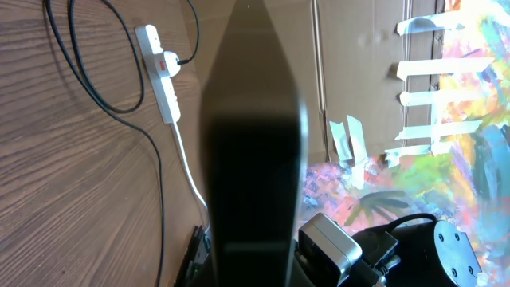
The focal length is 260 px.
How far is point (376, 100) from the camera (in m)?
0.969
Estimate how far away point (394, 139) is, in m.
1.034
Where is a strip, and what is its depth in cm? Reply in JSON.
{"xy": [443, 66], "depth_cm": 92.2}
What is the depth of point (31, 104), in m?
0.264
